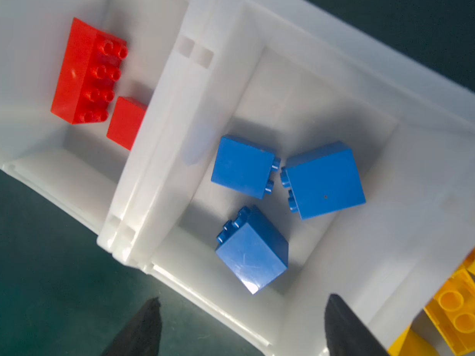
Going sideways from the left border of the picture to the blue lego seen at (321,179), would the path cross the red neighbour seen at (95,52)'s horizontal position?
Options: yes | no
yes
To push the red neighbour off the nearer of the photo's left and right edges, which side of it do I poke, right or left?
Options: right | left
right
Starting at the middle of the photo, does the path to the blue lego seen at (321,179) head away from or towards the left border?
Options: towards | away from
away from
